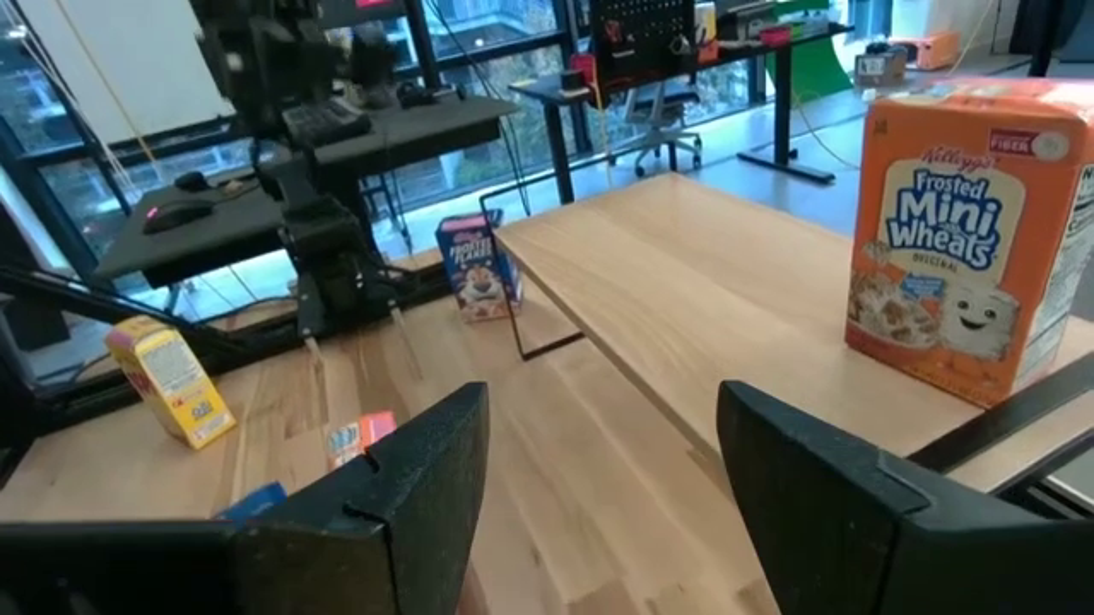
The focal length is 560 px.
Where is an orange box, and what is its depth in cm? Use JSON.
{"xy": [975, 231], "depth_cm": 20.6}
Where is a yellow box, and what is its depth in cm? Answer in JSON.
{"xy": [146, 344], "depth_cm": 49.3}
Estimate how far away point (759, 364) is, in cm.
28.4
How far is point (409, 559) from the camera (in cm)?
6.6
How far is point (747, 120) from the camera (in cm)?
404.9
